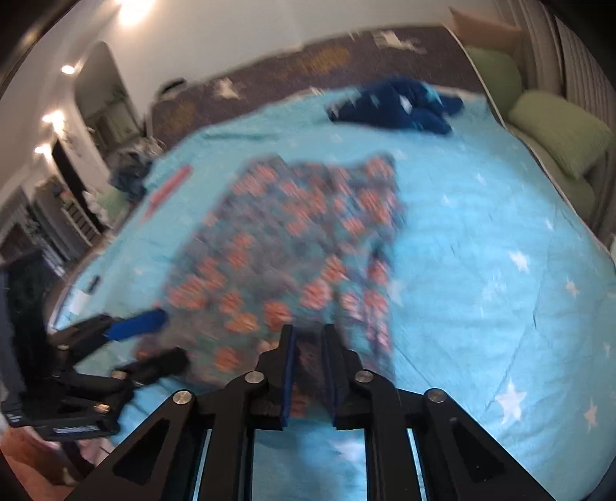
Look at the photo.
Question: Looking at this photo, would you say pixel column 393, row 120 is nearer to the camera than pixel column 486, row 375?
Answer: No

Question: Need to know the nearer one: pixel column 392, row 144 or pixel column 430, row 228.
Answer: Pixel column 430, row 228

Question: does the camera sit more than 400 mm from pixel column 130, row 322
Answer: No

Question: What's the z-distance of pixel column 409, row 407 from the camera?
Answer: 64 mm

